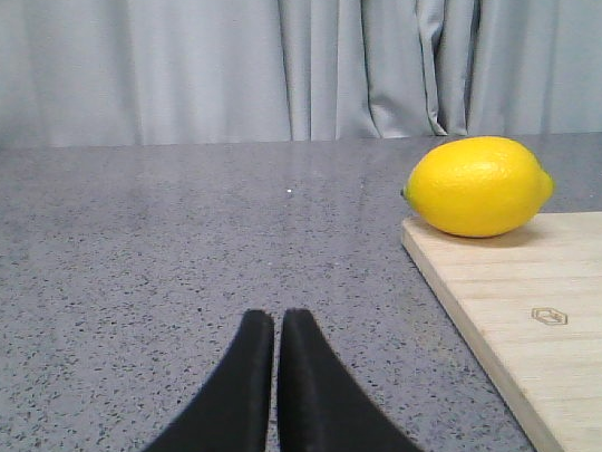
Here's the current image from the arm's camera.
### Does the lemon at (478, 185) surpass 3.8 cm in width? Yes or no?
Yes

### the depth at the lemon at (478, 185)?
343 mm

